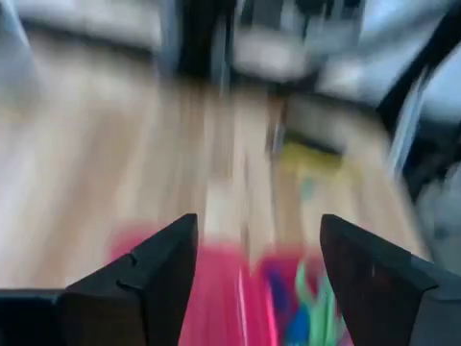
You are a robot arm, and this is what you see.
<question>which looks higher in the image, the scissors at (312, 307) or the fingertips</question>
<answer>The fingertips.</answer>
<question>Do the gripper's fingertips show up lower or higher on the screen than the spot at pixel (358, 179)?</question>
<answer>Lower.</answer>
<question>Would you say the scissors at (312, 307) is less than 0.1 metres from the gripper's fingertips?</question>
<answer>Nope.</answer>
